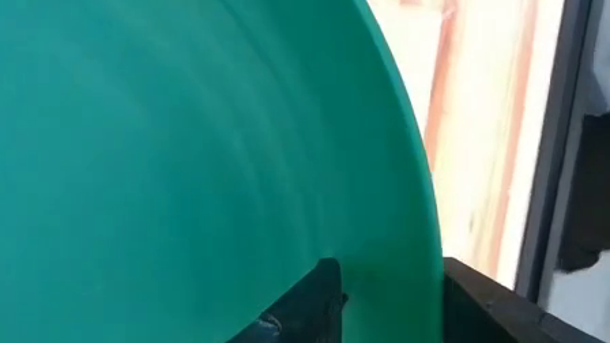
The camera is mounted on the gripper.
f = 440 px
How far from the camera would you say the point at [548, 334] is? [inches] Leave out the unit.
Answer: 2.5
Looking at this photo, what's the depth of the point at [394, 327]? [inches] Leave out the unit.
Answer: 4.2
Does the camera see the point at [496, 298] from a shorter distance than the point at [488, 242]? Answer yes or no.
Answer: Yes
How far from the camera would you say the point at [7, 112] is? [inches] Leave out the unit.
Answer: 5.4
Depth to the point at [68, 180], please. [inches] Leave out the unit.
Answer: 5.6
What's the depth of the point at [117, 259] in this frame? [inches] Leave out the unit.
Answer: 5.7
